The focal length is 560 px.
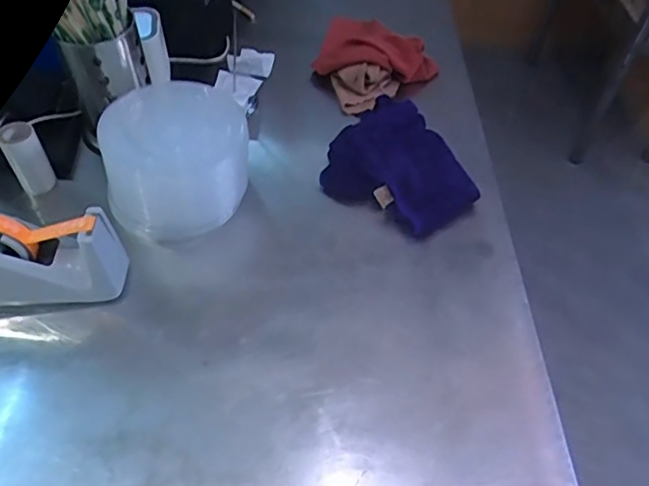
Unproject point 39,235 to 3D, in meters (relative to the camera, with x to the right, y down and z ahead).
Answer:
(-0.289, -0.008, 0.571)

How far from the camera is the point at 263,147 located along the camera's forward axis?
778 mm

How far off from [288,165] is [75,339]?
1.107ft

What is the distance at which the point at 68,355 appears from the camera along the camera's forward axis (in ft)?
1.934

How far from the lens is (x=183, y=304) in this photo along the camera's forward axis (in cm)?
64.2

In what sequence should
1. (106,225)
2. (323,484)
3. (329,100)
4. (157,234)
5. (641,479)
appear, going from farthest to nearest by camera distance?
(641,479) > (329,100) > (157,234) > (106,225) > (323,484)

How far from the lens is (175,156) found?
65.9 cm

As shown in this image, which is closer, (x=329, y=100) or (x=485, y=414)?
(x=485, y=414)

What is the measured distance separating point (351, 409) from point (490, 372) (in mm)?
152

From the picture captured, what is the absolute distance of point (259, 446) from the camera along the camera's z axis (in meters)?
0.532

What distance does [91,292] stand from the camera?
23.71 inches

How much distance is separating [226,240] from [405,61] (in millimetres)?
376

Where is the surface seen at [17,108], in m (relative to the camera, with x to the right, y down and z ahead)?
(-0.391, -0.171, 0.716)

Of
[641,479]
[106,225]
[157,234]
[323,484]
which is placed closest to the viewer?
[323,484]

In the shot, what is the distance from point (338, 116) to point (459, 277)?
0.324 m

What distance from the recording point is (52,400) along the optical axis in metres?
0.553

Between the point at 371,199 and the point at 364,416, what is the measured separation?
0.886ft

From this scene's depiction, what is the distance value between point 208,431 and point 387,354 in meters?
0.195

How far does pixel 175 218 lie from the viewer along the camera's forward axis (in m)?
0.675

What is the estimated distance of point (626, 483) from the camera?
1.255 m

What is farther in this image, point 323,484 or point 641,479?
point 641,479

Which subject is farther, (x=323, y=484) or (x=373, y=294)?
(x=373, y=294)

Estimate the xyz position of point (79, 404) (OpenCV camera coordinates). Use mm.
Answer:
(-240, 159, 552)
